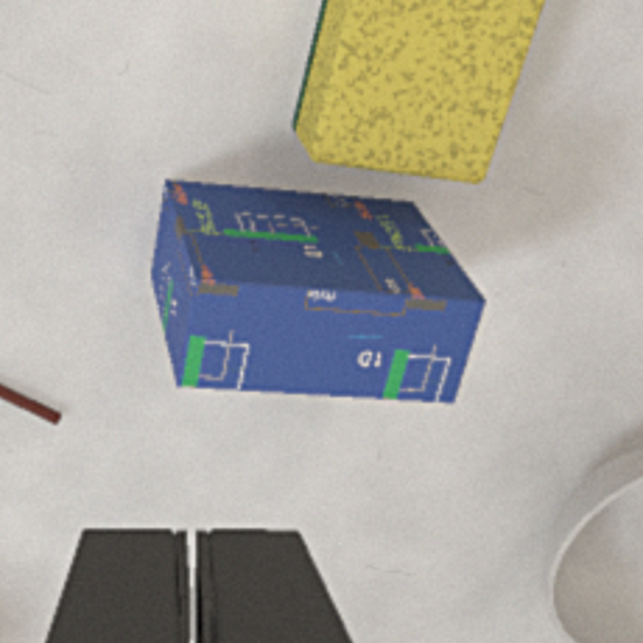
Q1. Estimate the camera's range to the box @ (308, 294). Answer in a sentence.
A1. In camera coordinates, the box @ (308, 294) has a depth of 370 mm.

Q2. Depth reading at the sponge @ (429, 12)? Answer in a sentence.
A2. Looking through the camera, the sponge @ (429, 12) is about 385 mm away.

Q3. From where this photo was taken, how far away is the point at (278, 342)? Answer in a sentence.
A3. The scene depth at the point at (278, 342) is 375 mm.

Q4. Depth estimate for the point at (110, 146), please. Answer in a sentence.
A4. The camera is separated from the point at (110, 146) by 415 mm.

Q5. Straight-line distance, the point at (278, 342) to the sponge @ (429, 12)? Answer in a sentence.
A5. The actual distance between the point at (278, 342) and the sponge @ (429, 12) is close to 114 mm.

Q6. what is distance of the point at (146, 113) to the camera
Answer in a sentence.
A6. The point at (146, 113) is at a depth of 412 mm.

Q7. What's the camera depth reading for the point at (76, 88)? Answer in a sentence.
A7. The camera is separated from the point at (76, 88) by 402 mm.

